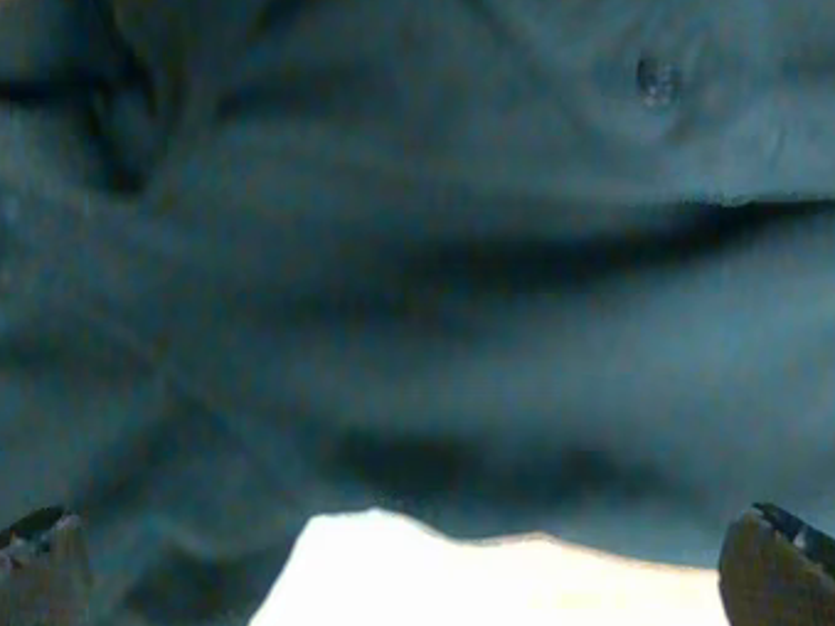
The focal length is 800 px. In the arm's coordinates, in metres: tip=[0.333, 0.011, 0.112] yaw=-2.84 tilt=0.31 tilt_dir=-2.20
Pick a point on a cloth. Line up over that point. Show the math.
Cloth: pixel (484, 203)
Where the gripper would land: (290, 273)
Gap right in the picture ≈ 0.052 m
Gap up in the picture ≈ 0.016 m
Picture right, in the arm's axes = (cos(yaw), sin(yaw)) = (cos(-2.84), sin(-2.84)) = (-0.955, -0.297)
Picture up, in the arm's axes = (-sin(yaw), cos(yaw)) = (0.297, -0.955)
Move = gap right × picture right + gap up × picture up = 0.052 × (-0.955, -0.297) + 0.016 × (0.297, -0.955) = (-0.045, -0.031) m
New position = tip + move = (0.333, 0.011) + (-0.045, -0.031) = (0.288, -0.020) m
Distance to move = √((-0.045)² + (-0.031)²) = 0.055 m
Lined up before moving (within 0.02 m)? 0.055 ≥ 0.02, so no
